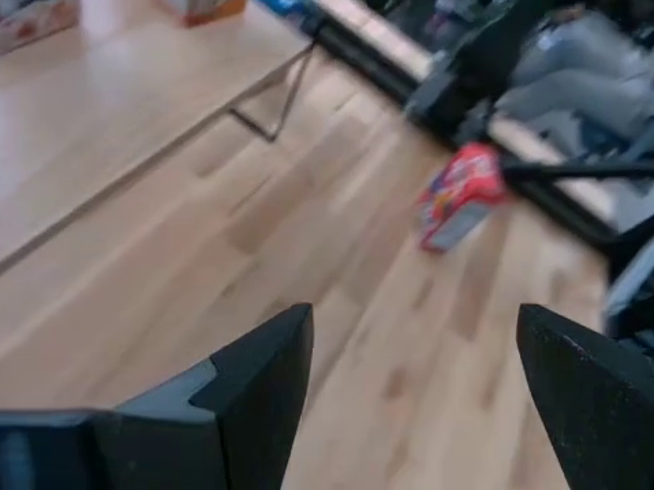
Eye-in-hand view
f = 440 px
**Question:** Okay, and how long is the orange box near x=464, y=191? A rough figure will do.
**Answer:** 0.13 meters

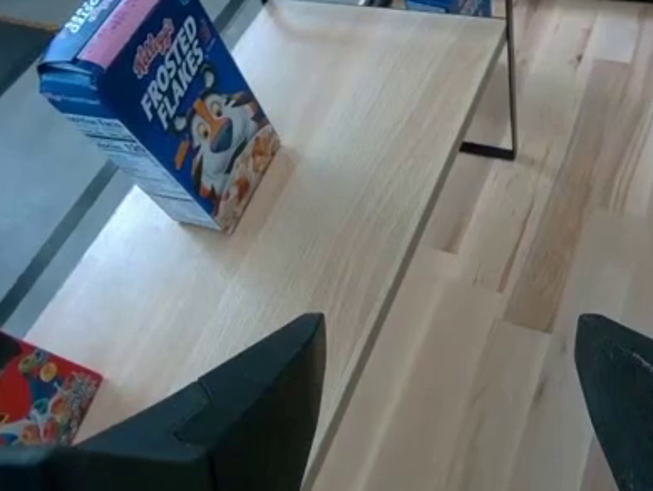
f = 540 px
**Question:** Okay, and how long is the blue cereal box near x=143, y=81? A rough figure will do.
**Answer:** 0.12 meters

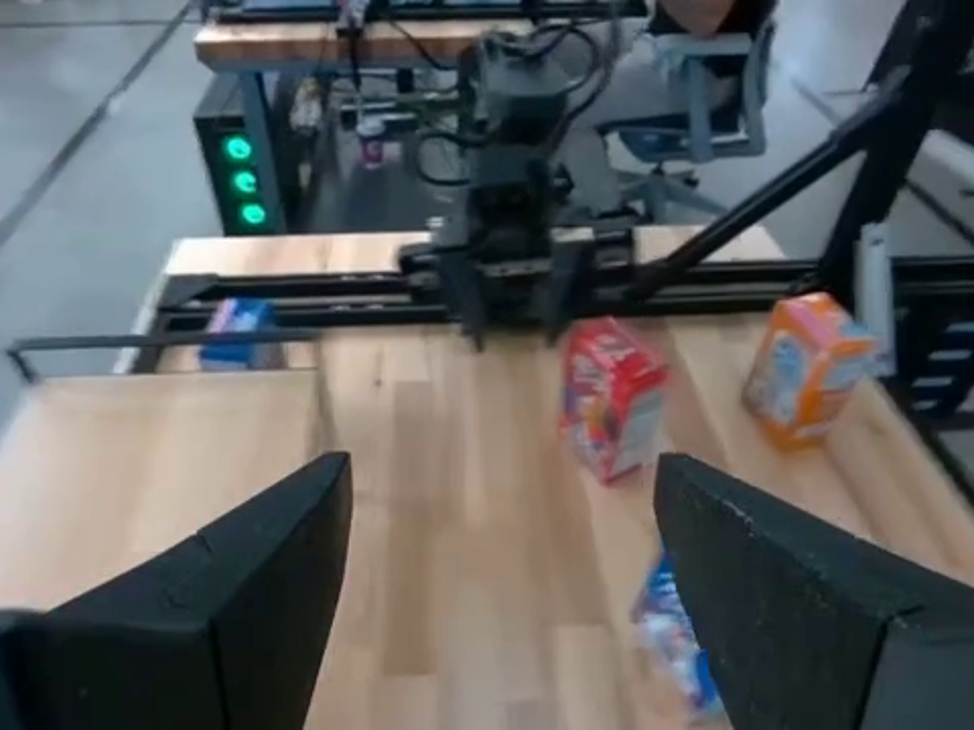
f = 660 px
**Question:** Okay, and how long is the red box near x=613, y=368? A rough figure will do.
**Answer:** 0.13 meters

